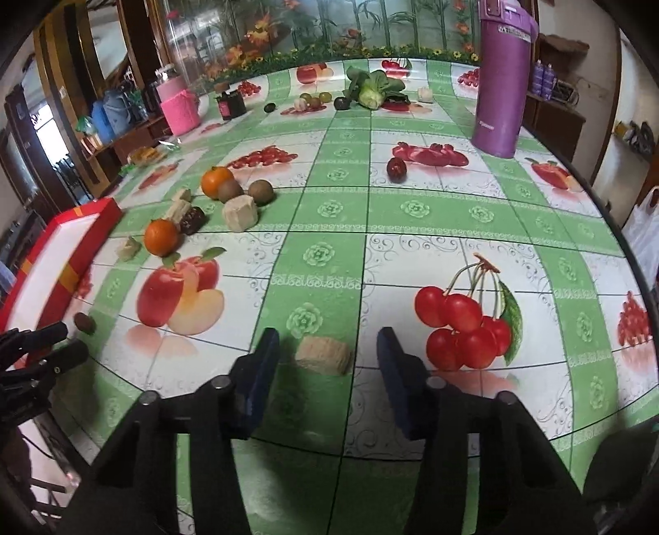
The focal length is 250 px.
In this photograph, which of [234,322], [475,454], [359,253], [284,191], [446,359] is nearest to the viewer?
[475,454]

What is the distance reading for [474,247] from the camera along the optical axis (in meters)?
0.156

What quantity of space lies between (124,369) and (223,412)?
13.1 centimetres

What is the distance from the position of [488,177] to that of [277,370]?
0.256 m

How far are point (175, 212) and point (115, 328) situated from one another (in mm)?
116

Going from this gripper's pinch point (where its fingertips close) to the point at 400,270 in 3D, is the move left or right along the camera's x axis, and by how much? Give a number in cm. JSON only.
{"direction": "right", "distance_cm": 4.4}

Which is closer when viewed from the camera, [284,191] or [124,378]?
[124,378]

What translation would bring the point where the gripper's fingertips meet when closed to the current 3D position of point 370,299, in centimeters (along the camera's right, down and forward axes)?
(2.4, -2.0, 1.4)

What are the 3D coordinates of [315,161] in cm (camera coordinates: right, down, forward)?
(-1.2, -11.6, 25.2)

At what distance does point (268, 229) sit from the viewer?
193 mm

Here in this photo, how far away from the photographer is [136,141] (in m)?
1.103

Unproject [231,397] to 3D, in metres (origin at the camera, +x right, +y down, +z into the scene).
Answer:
(-0.031, 0.041, 0.071)

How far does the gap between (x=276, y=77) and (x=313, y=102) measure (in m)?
0.235

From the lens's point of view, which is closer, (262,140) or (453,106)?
(262,140)

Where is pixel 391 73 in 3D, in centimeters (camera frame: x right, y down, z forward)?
(14.9, -45.4, 43.5)

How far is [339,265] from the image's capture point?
16.1 cm

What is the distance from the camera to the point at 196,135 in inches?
16.88

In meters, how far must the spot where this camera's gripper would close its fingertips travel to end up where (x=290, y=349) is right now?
0.021

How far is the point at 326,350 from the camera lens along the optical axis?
108 millimetres

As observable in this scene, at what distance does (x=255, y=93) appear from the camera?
51.8 cm

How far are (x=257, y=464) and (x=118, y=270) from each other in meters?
0.222

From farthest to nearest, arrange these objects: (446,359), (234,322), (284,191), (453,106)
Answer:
(453,106) > (284,191) > (234,322) > (446,359)

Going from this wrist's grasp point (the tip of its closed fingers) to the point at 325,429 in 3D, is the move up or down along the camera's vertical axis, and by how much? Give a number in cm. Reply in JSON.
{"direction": "down", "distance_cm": 3.7}

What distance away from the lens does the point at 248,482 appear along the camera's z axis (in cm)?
8.6

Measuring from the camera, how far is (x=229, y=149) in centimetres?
32.0

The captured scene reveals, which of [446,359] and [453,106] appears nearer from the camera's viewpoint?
[446,359]

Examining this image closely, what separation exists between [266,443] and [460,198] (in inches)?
8.88
